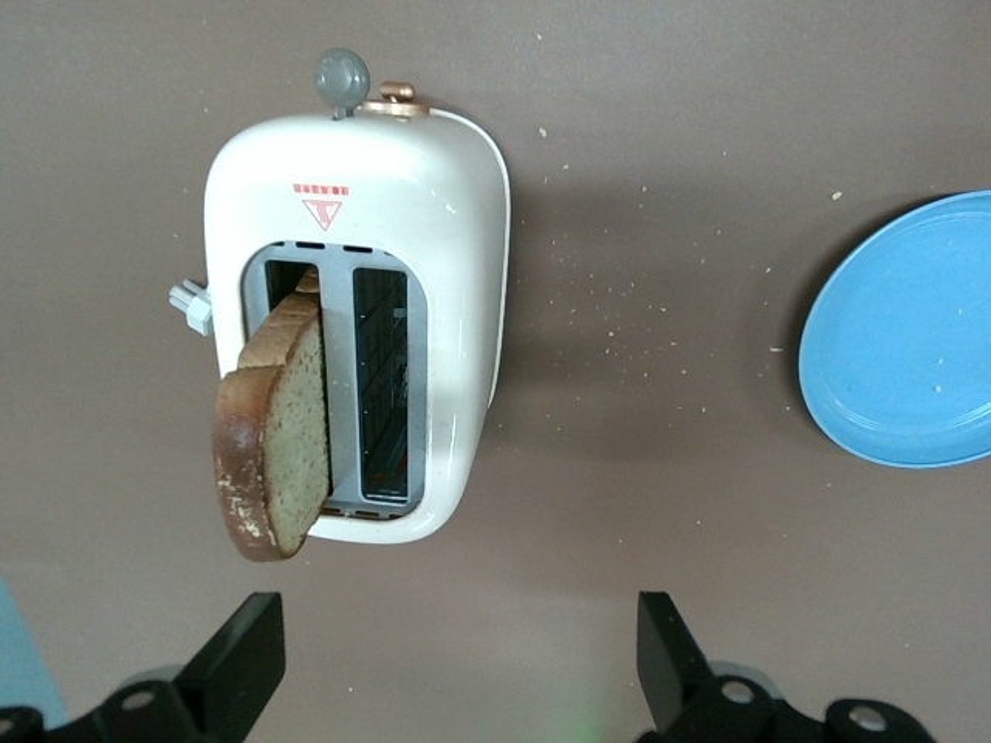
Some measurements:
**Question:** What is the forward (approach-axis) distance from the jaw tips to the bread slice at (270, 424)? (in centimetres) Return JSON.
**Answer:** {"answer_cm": 7.2}

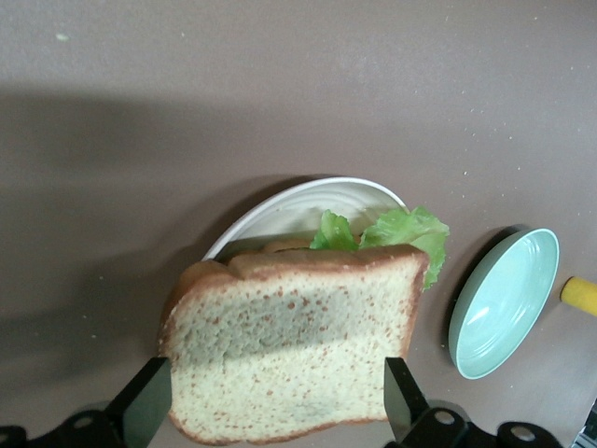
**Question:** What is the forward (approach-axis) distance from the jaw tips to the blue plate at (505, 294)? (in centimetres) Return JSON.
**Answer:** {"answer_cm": 30.1}

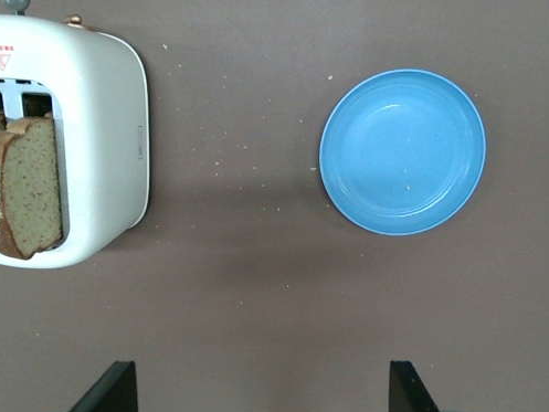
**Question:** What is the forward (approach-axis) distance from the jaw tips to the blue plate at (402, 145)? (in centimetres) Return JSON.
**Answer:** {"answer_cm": 36.8}

